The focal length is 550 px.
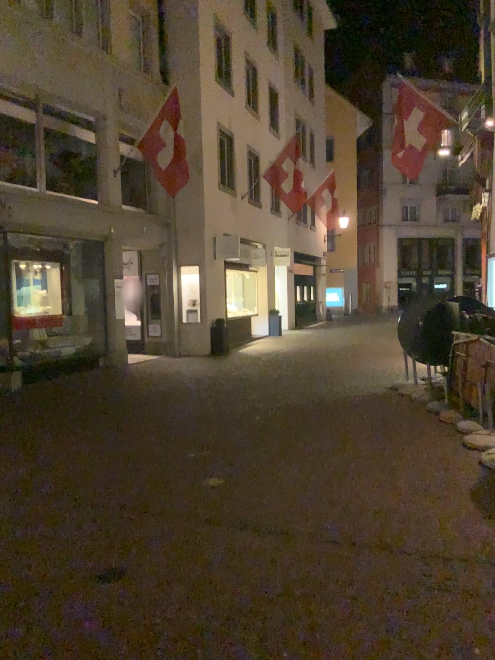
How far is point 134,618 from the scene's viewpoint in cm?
263

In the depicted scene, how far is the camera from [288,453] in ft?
15.9

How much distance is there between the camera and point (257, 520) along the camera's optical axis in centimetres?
355

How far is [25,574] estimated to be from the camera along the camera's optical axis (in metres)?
3.14

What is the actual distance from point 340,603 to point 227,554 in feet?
2.59

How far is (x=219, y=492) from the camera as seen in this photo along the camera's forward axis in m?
4.11

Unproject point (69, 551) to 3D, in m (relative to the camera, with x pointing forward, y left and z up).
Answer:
(3.37, 1.08, -1.40)

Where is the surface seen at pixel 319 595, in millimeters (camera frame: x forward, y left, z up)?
(2660, -354, -1318)

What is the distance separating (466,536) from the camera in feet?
10.1

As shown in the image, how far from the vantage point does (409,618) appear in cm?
241

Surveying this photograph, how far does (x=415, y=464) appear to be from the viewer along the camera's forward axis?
4297 mm

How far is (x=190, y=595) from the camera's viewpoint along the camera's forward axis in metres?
2.77

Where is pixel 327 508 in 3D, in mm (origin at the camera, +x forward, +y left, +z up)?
(3641, -536, -1224)

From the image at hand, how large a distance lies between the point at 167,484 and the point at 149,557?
3.85ft
